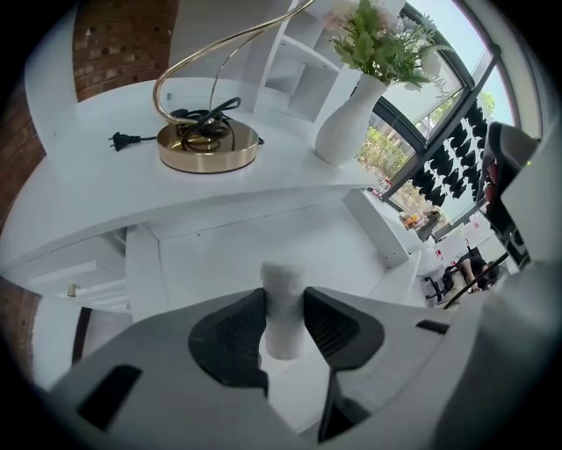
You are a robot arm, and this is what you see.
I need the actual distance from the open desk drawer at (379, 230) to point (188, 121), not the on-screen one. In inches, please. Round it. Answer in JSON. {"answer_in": 20}
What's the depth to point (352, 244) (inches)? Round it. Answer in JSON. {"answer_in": 14}
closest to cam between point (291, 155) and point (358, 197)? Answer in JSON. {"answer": "point (291, 155)"}
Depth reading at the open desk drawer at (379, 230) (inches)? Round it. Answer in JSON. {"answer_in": 14}
